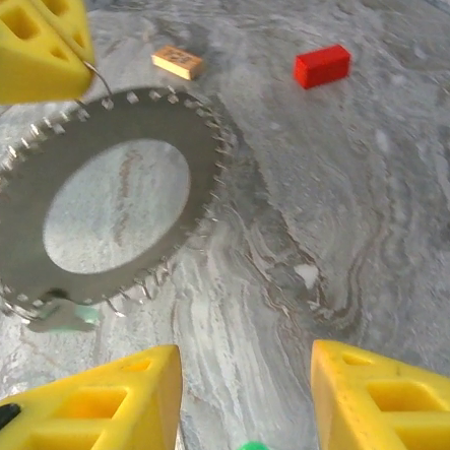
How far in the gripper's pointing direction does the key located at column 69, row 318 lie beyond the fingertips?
Around 10.1 cm
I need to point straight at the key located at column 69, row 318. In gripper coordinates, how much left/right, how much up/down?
Left by 9.5 cm, down by 7.2 cm
